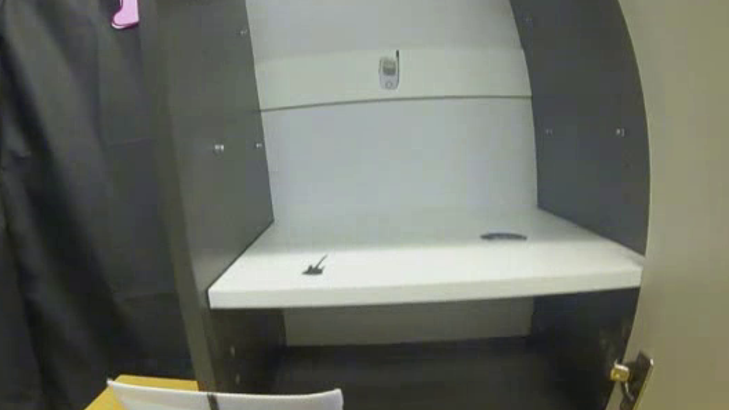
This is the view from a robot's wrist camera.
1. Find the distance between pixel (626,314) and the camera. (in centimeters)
Around 33.7 cm.
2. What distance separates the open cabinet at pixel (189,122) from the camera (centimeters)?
It's about 30.4 cm away.
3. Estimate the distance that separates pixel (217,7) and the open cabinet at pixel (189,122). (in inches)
About 7.7 in, straight-line.
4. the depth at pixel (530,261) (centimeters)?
Looks like 35.1 cm.
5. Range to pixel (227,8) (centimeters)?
Estimated at 44.3 cm.
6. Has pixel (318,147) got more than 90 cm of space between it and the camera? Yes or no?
No.
